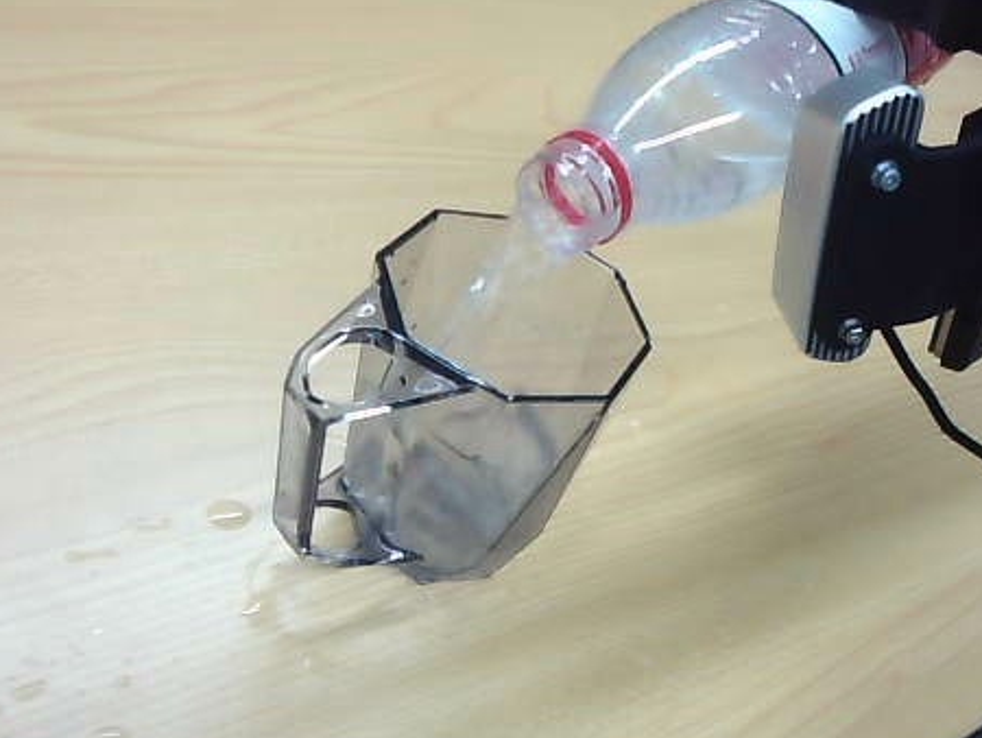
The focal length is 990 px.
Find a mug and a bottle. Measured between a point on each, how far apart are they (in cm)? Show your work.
Mug: pixel (470, 422), depth ~ 26.8 cm
Bottle: pixel (721, 84), depth ~ 29.2 cm
Difference across the image ~ 12.2 cm
Depth difference = 29.2 - 26.8 = 2.4 cm
Straight-line distance = sqrt(difference across the image**2 + depth difference**2) = sqrt(12.2**2 + 2.4**2) = 12.4 cm
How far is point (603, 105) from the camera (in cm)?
29.1
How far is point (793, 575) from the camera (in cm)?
40.4
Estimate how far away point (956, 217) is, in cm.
27.2
